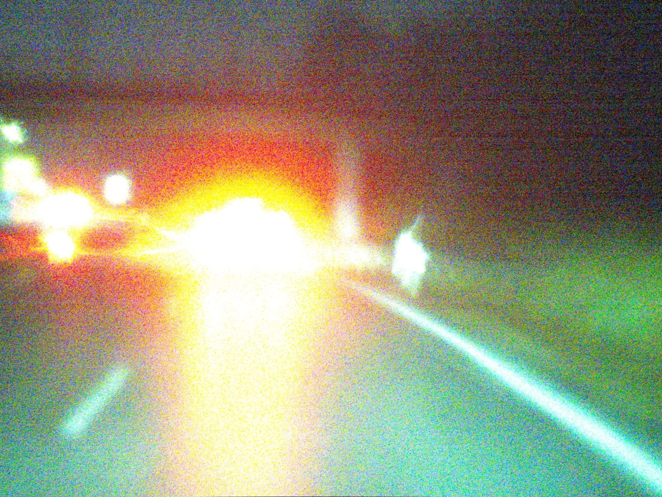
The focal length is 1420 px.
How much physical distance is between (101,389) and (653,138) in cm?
2275

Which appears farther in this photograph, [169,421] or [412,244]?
[412,244]

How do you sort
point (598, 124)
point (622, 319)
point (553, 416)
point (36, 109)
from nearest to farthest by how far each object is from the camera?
point (553, 416) < point (622, 319) < point (598, 124) < point (36, 109)

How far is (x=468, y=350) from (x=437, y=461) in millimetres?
7933

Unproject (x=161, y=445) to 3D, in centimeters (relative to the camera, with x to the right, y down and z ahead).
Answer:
(-118, 136, 987)

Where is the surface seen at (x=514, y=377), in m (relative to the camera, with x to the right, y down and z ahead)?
(1.81, 1.26, 14.02)

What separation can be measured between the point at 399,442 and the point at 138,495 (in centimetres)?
254

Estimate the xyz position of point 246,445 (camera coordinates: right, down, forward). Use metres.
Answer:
(-0.58, 1.35, 9.77)

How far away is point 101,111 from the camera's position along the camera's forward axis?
49578 mm

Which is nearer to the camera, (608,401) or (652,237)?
(608,401)

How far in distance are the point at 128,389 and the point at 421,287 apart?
1810 centimetres

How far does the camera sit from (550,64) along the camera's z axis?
35377 millimetres

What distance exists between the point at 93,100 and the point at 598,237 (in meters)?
21.5

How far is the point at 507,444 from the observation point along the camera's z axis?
32.4 ft

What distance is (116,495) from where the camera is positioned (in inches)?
315

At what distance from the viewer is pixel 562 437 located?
10491mm

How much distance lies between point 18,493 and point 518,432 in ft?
13.5

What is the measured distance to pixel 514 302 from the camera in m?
26.7

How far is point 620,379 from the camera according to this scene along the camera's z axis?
1408 centimetres

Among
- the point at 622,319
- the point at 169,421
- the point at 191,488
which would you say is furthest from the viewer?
the point at 622,319

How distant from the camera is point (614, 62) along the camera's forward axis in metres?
33.3

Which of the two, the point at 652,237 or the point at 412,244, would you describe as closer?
the point at 652,237

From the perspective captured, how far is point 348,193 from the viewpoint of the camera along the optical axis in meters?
59.8
